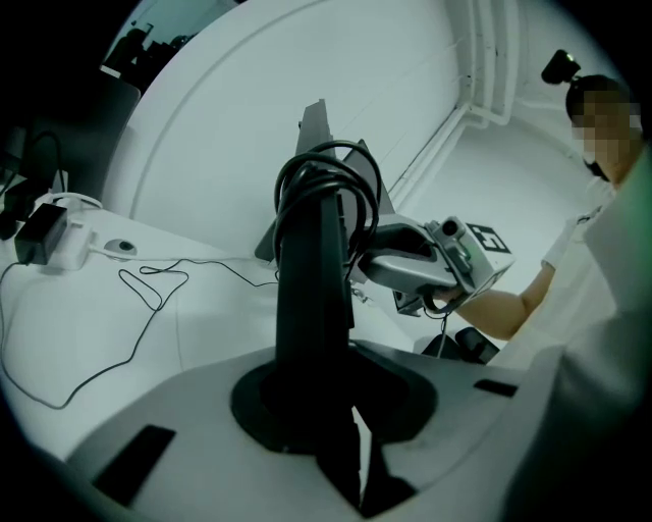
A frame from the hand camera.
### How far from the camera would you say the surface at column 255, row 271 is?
The depth is 43.7 cm.

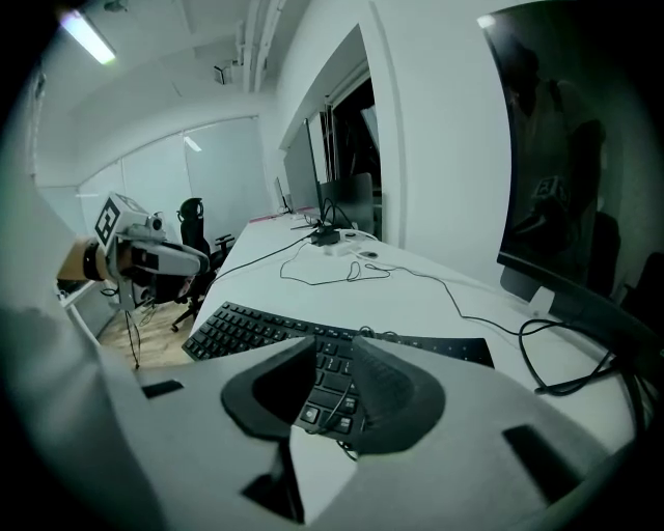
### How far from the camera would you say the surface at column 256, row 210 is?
The depth is 228.6 cm.

